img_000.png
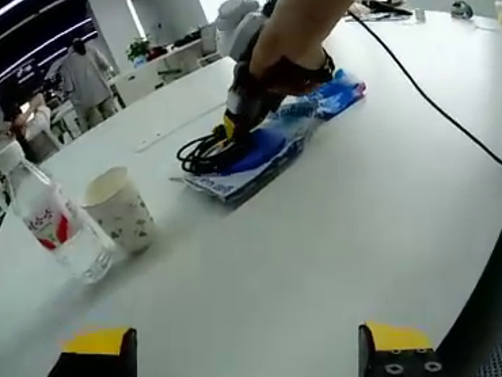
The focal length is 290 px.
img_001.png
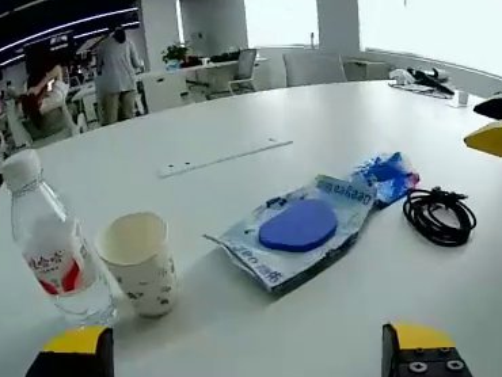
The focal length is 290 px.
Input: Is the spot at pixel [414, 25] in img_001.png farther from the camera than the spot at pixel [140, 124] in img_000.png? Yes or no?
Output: yes
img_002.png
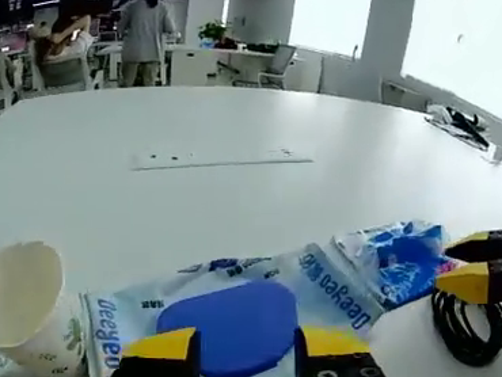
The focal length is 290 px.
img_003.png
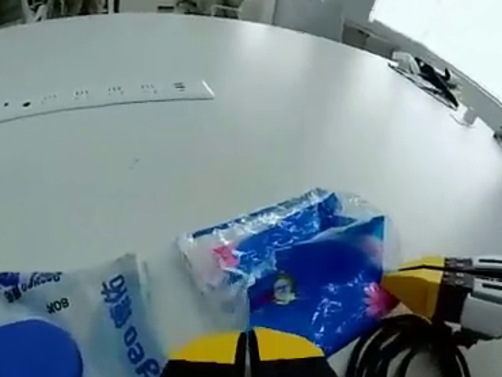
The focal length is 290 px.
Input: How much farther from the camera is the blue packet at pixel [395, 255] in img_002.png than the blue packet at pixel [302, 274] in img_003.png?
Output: 0.106 m
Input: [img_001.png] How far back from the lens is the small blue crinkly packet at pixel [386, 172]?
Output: 0.429 m
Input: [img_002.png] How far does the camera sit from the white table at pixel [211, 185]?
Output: 0.378 m
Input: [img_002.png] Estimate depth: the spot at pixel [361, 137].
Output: 0.672 m
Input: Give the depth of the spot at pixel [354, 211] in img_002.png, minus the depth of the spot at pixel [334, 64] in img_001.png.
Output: -1.405 m
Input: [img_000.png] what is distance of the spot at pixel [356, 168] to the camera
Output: 0.298 m
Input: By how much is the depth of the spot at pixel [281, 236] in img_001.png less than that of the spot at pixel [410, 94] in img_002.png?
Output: 1.681 m
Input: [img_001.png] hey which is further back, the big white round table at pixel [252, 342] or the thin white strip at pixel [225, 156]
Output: the thin white strip
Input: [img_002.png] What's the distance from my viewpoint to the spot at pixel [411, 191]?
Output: 0.452 m
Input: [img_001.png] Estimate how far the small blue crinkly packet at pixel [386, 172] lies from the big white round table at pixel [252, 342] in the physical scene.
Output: 0.342 m
